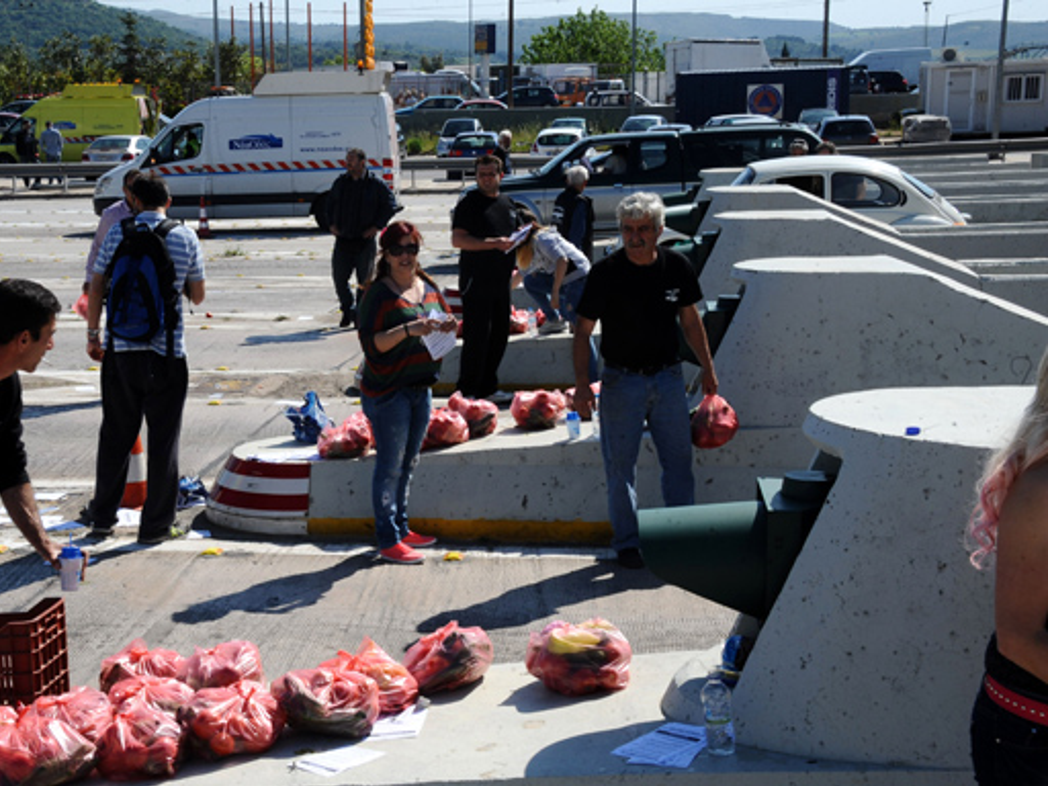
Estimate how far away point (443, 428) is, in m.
8.148
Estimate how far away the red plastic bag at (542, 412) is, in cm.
839.1
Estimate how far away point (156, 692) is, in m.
4.344
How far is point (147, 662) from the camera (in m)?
4.738
